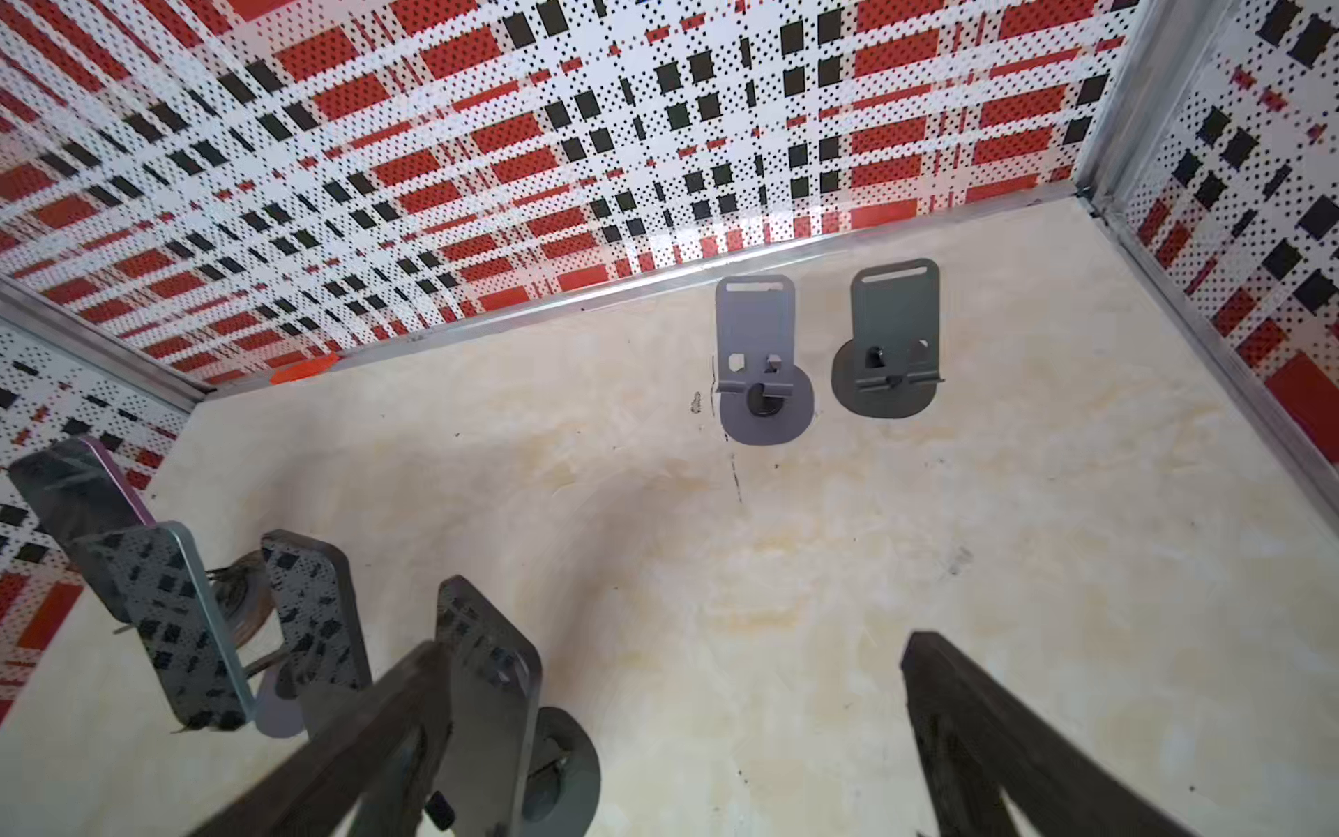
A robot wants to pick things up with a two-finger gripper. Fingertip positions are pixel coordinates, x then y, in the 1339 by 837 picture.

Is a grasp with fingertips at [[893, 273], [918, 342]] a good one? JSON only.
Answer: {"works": true}

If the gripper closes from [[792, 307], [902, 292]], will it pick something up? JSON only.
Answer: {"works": false, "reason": "finger_hits_object"}

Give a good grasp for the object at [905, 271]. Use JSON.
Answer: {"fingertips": [[835, 317], [952, 299]]}

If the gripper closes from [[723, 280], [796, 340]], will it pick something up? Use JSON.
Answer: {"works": false, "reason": "slips"}

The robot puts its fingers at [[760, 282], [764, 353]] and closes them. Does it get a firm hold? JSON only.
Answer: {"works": true}

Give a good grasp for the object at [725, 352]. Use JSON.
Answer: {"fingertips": [[703, 323], [814, 312]]}

